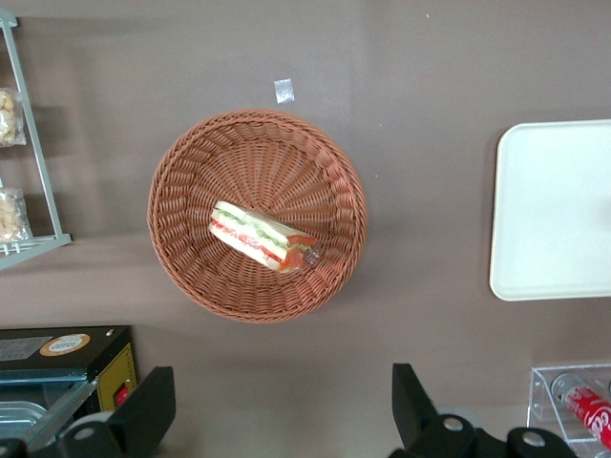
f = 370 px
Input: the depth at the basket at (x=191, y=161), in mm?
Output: 506 millimetres
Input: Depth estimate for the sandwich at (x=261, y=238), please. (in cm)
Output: 45.6 centimetres
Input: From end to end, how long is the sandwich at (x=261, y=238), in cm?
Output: 16.4 centimetres
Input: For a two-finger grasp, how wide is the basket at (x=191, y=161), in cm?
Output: 29.6 centimetres
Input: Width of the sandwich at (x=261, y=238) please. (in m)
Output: 0.057 metres
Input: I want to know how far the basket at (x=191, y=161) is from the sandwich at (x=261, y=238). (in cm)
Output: 15.4 centimetres
